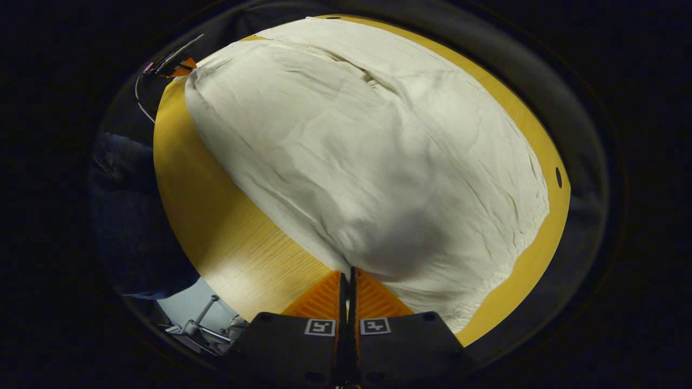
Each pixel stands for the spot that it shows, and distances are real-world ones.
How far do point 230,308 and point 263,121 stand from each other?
0.255 m

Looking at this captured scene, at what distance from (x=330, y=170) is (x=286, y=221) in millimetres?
62

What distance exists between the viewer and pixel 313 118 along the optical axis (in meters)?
0.141

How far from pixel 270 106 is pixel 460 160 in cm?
20.3

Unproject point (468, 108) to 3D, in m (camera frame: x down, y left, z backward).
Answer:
(-0.127, -0.150, -0.145)

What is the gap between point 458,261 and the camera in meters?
0.137

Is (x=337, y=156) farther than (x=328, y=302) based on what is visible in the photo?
Yes

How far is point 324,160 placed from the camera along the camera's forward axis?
14.0 centimetres

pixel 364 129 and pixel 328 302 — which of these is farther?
pixel 364 129

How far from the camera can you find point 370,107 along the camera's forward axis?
14.1 centimetres

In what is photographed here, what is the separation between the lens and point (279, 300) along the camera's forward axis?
14.1 centimetres

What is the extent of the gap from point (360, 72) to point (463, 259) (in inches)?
9.73

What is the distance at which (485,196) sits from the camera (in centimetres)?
14.0

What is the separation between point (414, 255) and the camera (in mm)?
137

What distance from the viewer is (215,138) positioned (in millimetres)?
141

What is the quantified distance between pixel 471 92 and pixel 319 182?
0.251 metres

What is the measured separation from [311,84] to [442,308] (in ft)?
1.022

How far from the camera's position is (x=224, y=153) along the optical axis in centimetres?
14.1

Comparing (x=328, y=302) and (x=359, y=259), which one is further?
(x=359, y=259)

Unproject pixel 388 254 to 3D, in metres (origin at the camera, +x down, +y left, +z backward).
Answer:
(0.054, -0.036, -0.137)

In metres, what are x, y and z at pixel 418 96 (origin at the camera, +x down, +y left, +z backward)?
(-0.124, -0.077, -0.142)
